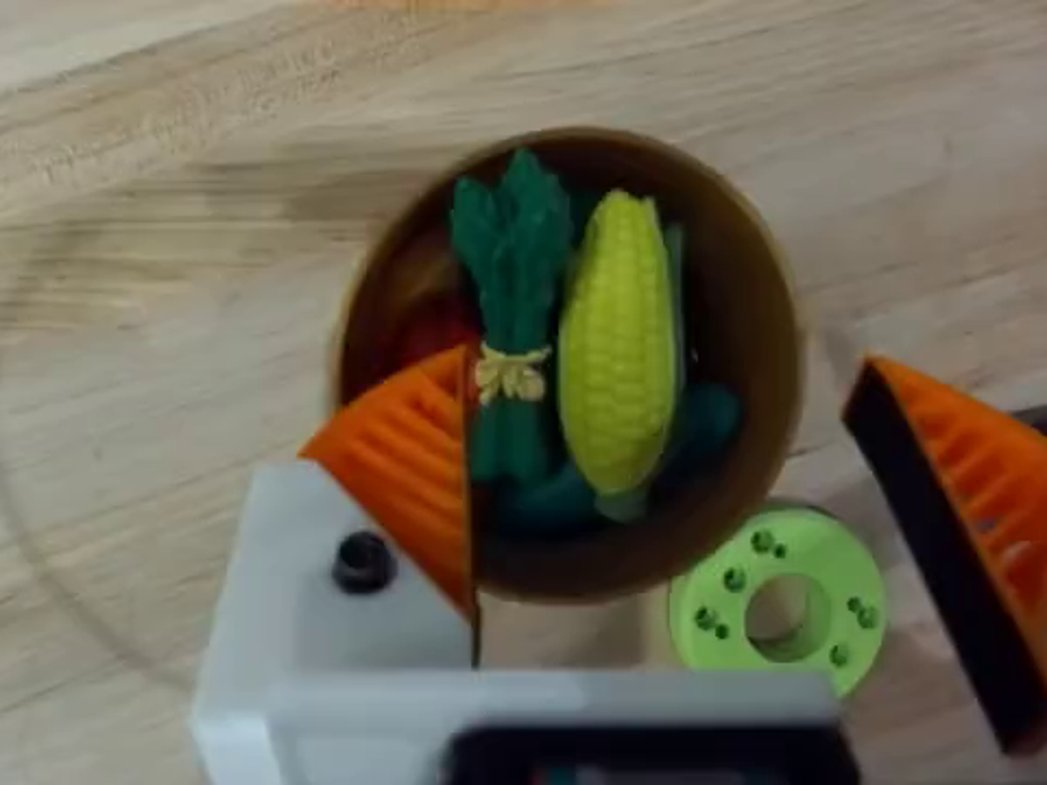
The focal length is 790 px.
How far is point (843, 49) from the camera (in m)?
0.358
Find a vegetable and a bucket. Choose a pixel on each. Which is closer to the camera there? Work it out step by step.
Vegetable: at (616, 339), depth ≈ 23.8 cm
Bucket: at (757, 284), depth ≈ 26.5 cm
Depths: 23.8 < 26.5
Closer: vegetable
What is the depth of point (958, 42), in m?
0.363
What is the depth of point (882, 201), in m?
0.354
